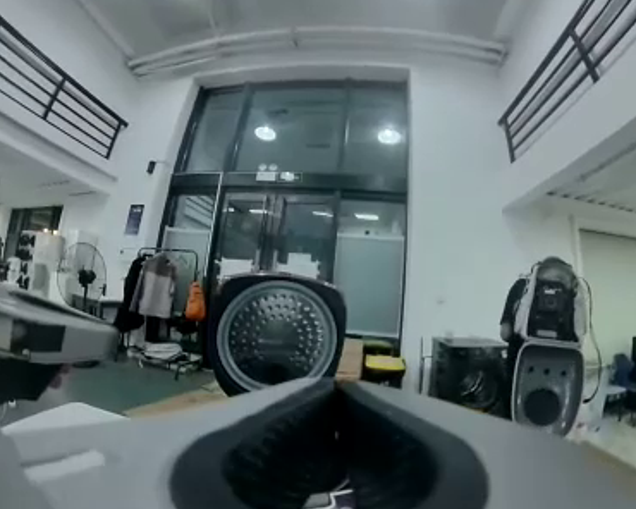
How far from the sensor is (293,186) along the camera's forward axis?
3323 millimetres

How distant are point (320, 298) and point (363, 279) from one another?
2.678 metres

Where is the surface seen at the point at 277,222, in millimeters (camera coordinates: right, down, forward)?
(-525, -411, 3339)

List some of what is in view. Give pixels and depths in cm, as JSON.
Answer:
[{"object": "lid", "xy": [277, 334], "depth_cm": 48.7}]

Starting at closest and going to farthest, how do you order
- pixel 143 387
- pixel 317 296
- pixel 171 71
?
pixel 317 296 → pixel 143 387 → pixel 171 71

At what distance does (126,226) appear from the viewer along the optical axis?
335.3cm

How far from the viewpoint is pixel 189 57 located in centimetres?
342.4

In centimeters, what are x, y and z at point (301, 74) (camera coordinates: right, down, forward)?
(-29.6, -281.1, 360.1)

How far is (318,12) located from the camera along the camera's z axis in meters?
2.898

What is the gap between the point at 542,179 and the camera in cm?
188.2

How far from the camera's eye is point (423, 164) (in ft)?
9.515

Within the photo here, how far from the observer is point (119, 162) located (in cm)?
358.0

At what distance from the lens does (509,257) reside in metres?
2.554

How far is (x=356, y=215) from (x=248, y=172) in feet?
5.241

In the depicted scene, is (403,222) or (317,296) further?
(403,222)

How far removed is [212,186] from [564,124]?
13.508ft

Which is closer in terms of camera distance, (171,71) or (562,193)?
(562,193)

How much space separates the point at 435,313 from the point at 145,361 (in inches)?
140.68
